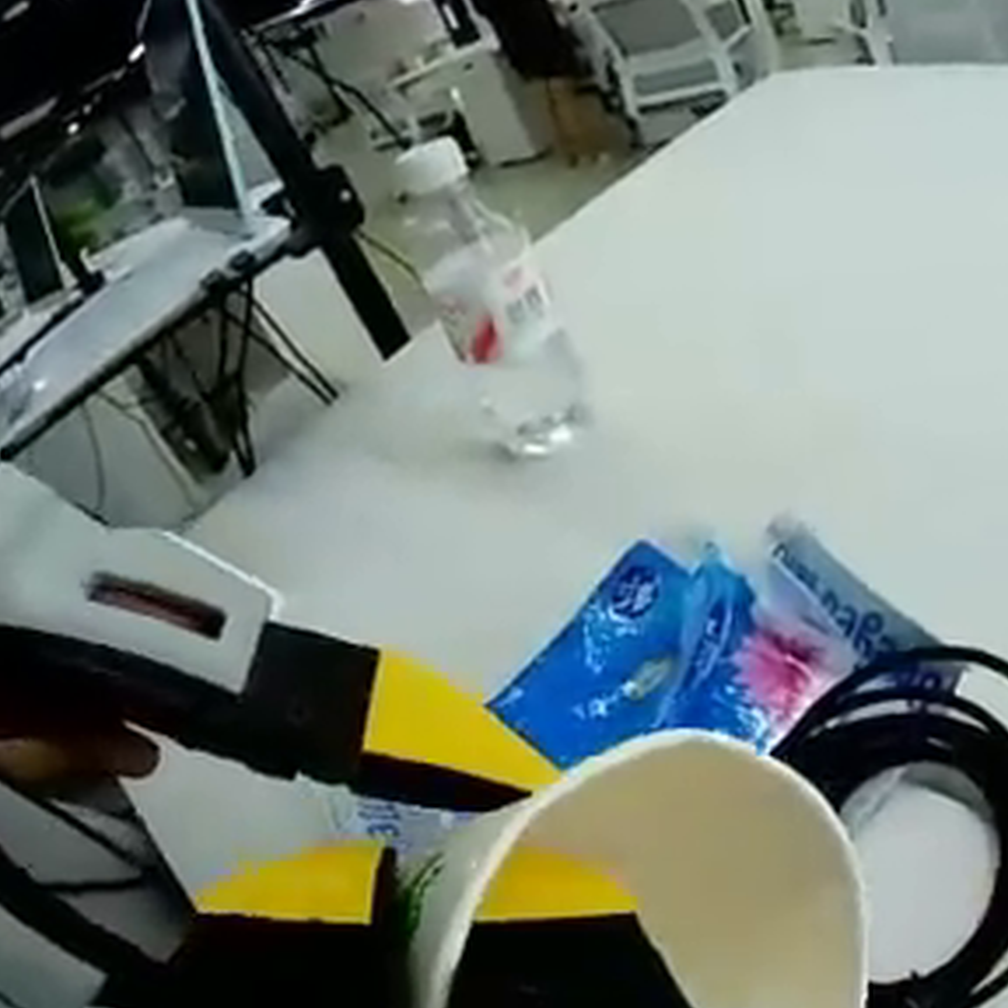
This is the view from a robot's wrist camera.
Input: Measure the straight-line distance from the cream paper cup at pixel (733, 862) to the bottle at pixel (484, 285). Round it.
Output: 29 cm
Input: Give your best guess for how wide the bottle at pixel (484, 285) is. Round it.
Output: 5 cm
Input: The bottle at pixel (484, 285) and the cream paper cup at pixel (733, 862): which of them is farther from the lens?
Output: the bottle
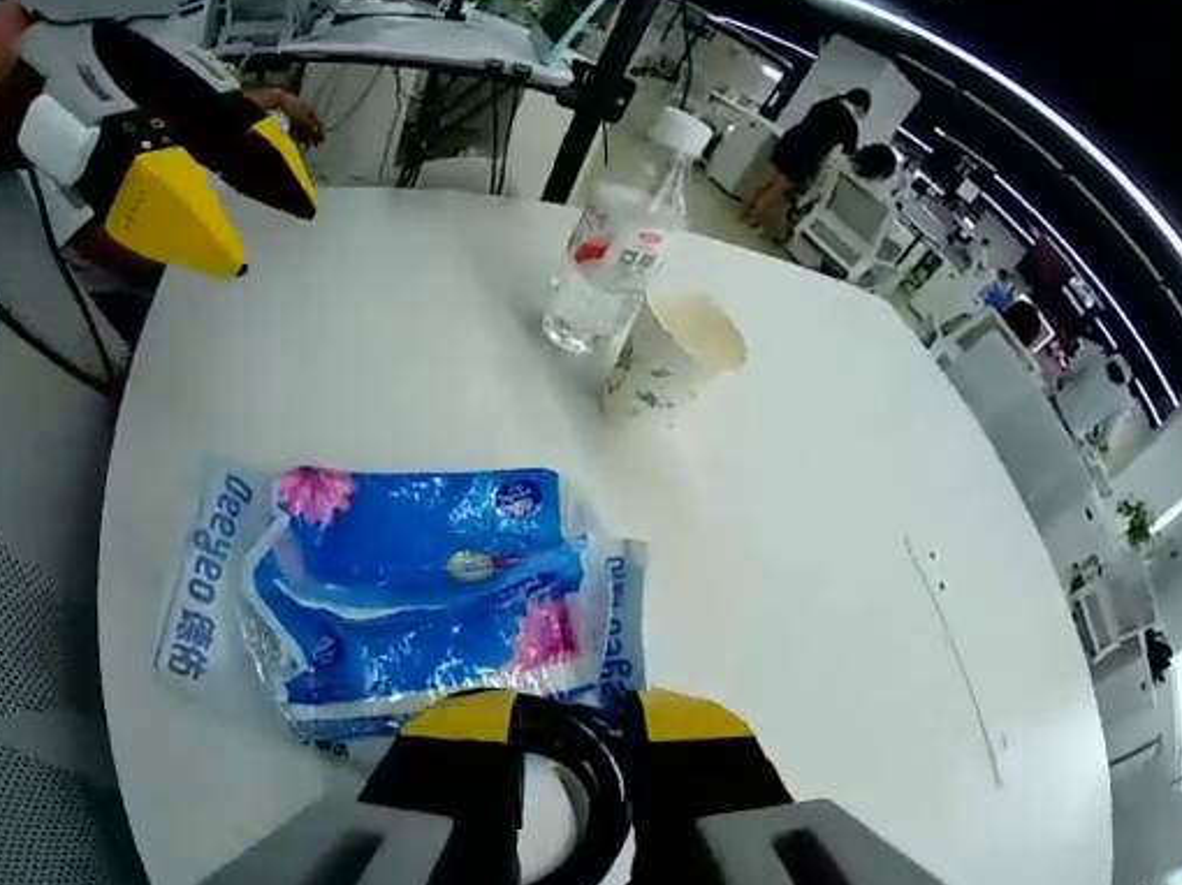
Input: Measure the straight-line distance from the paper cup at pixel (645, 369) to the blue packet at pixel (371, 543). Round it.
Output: 17 cm
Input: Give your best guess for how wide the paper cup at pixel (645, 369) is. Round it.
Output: 5 cm
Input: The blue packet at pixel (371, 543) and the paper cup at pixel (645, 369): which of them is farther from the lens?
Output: the paper cup
